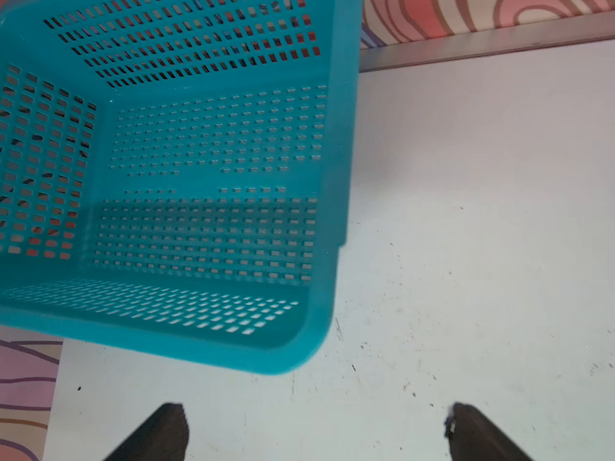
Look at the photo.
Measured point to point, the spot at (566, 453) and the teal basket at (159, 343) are 25.0 cm apart.
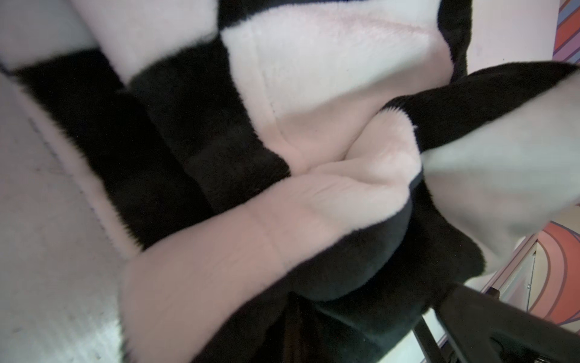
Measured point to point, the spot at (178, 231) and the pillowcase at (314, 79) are 9.2 cm apart.
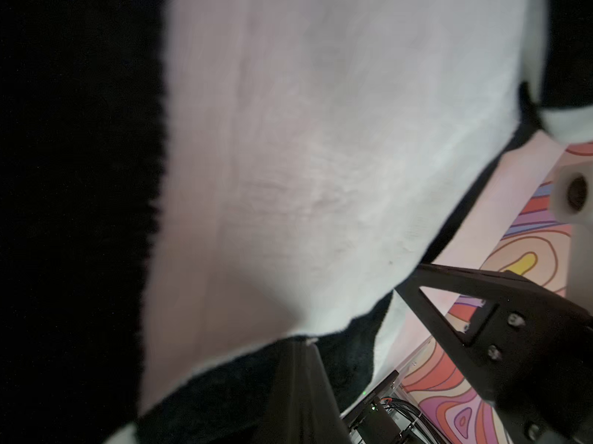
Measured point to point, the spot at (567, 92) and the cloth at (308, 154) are 8.8 cm apart.
